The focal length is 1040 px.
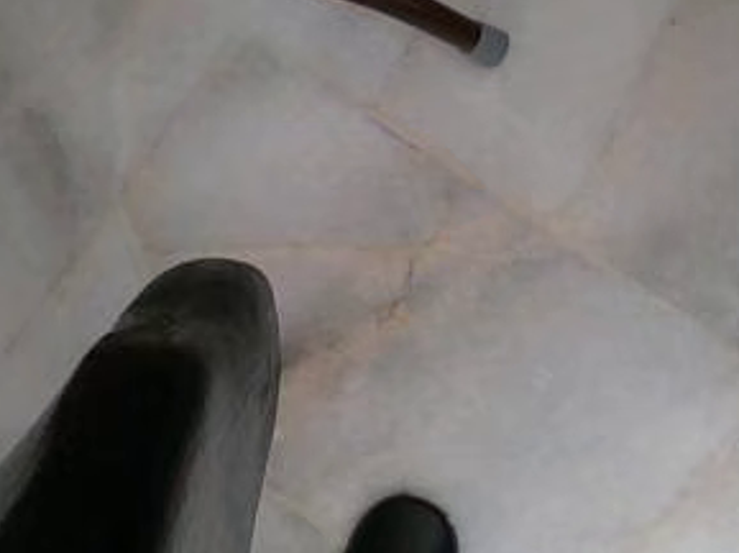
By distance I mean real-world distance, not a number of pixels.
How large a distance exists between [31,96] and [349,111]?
0.726 feet

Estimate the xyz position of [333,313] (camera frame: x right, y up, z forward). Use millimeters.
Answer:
(-23, -24, 671)

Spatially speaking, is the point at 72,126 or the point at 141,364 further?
the point at 72,126

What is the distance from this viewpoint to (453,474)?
65.2 cm

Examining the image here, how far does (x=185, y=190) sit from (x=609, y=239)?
282 millimetres

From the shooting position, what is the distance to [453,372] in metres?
0.66

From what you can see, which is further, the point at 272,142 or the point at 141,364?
the point at 272,142

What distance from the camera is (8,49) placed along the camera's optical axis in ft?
2.34

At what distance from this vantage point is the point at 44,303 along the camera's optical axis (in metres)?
0.69

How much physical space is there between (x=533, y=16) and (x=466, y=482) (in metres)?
0.31

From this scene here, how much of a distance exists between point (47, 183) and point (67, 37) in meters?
0.10

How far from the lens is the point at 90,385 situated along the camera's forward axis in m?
0.07

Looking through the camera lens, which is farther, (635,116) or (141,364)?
(635,116)

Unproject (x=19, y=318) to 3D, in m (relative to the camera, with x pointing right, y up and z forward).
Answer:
(-0.233, -0.028, 0.685)

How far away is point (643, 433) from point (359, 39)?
12.51 inches

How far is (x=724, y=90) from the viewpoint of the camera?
675 millimetres

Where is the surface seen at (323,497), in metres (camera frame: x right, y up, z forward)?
(-0.029, -0.139, 0.656)

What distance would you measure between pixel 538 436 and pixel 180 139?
0.31 metres

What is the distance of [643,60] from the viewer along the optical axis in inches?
26.83

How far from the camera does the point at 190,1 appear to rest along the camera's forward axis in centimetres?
70.9

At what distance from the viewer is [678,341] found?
65.3 cm
